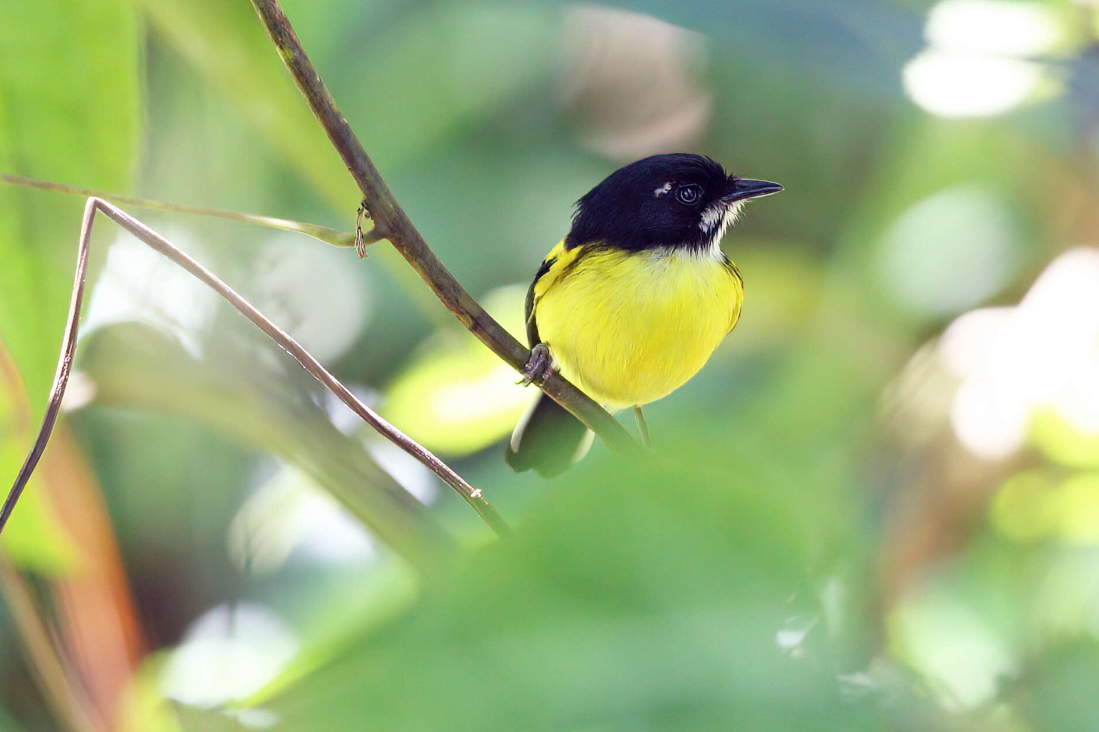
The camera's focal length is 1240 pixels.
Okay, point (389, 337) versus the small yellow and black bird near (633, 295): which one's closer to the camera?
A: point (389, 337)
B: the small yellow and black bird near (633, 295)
B
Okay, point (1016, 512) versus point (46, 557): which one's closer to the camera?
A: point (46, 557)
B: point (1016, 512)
A
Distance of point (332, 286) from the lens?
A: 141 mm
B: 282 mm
B
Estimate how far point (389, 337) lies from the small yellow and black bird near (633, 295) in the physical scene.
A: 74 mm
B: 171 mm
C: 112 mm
C
